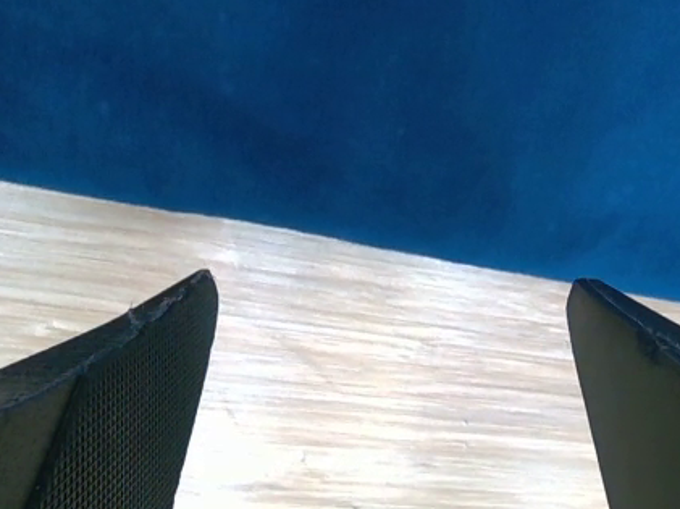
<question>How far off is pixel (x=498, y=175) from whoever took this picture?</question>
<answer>7in</answer>
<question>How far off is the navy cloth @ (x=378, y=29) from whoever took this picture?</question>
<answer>6in</answer>
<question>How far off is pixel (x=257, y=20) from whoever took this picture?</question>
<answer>6in</answer>
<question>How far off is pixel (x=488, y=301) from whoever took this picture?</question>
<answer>8in</answer>
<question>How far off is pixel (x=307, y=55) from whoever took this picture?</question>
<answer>6in</answer>
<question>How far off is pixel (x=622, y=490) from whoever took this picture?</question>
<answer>4in</answer>
